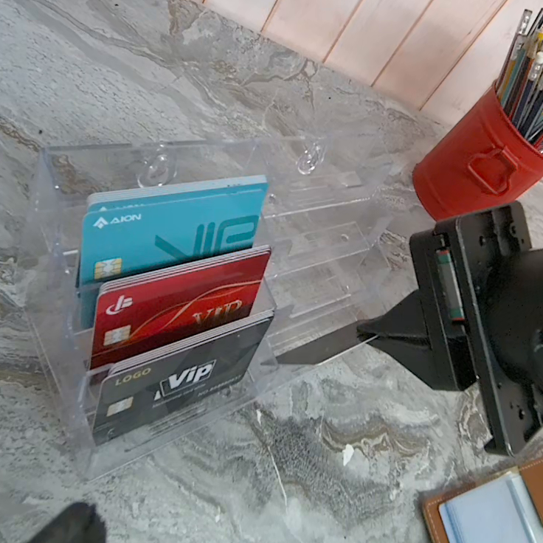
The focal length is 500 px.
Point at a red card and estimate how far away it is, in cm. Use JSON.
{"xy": [158, 308], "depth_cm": 22.0}
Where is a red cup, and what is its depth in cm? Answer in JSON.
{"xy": [482, 166], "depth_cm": 44.9}
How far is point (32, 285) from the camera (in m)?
0.256
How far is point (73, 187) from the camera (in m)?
0.294
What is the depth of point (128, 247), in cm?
20.7
